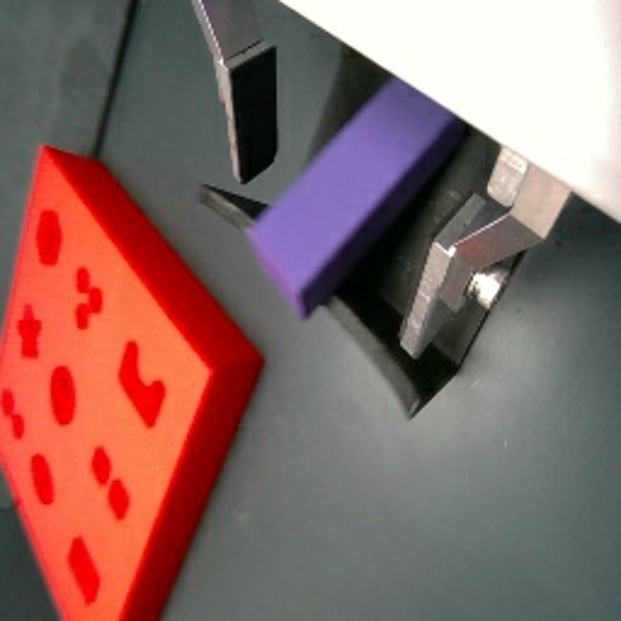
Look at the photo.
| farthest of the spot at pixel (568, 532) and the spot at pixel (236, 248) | the spot at pixel (236, 248) |
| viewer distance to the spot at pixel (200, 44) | 278 millimetres |
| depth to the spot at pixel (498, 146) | 169 millimetres |
